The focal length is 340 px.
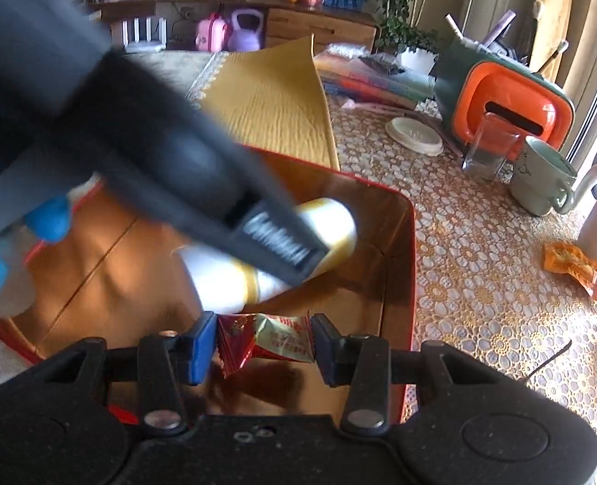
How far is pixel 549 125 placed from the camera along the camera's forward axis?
36.2 cm

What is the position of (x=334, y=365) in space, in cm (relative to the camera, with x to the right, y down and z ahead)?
(1.1, 3.6, 9.6)

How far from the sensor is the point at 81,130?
46mm

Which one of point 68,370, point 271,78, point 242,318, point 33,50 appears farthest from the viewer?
point 271,78

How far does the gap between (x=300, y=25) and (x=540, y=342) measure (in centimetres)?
154.7

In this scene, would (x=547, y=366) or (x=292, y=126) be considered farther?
(x=292, y=126)

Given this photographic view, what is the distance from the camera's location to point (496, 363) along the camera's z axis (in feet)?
0.684

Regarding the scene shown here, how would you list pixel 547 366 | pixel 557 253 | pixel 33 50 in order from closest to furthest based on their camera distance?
pixel 33 50 → pixel 547 366 → pixel 557 253

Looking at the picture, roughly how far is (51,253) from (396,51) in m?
1.590

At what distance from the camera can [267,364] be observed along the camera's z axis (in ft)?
0.602

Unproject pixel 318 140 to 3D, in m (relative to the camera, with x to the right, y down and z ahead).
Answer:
(0.023, -0.112, 0.368)

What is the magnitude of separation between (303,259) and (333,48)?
0.533 metres

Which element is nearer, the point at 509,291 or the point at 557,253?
the point at 509,291

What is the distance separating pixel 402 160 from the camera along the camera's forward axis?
380mm

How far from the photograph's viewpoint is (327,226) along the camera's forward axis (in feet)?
0.641

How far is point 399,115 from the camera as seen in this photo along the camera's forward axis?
0.471m

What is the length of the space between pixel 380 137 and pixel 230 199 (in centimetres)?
39.2

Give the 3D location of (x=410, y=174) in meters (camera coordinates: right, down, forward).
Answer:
(0.125, -0.074, 0.362)

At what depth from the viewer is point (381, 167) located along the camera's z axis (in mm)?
360

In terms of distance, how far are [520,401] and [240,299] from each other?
5.30 inches

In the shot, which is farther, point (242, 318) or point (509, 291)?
point (509, 291)

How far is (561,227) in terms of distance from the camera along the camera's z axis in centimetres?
35.9

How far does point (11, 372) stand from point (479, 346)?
30.9cm
